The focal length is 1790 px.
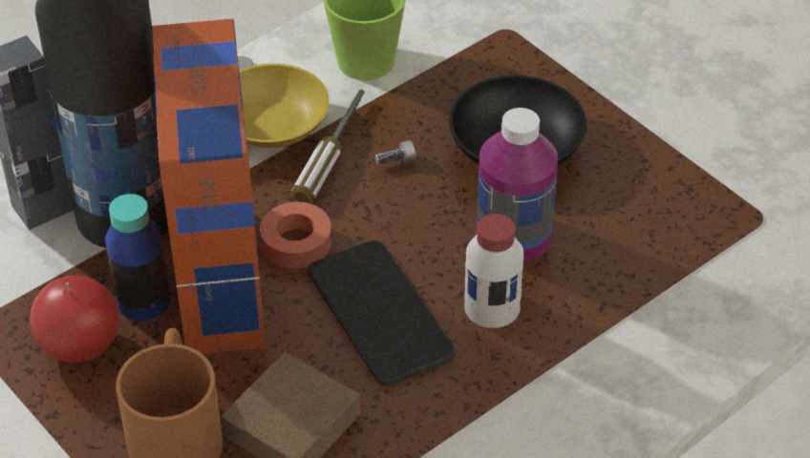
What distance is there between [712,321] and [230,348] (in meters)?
0.395

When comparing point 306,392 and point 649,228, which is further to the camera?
point 649,228

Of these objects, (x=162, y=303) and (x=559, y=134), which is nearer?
(x=162, y=303)

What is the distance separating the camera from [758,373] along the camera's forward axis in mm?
1433

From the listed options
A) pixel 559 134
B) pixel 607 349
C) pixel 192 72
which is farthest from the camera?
pixel 559 134

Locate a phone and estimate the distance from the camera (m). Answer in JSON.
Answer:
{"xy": [381, 312], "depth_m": 1.466}

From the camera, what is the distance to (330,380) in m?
1.393

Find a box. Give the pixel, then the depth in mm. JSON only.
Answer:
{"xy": [290, 411], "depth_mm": 1372}

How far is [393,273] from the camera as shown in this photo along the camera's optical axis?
1.496 meters

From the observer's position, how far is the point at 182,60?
1.362 m

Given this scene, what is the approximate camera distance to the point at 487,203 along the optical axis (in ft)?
4.860

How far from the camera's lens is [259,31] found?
3.170 meters

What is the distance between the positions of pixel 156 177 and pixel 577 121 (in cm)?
38.3

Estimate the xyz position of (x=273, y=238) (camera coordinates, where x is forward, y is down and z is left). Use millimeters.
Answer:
(1509, 8, 111)

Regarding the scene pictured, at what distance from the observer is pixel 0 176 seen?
2920 mm

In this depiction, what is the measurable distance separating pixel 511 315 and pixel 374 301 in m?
0.113

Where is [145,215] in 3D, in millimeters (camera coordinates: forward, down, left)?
(1404, -11, 204)

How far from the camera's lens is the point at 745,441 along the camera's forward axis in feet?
8.344

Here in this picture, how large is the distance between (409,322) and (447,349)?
0.137 ft
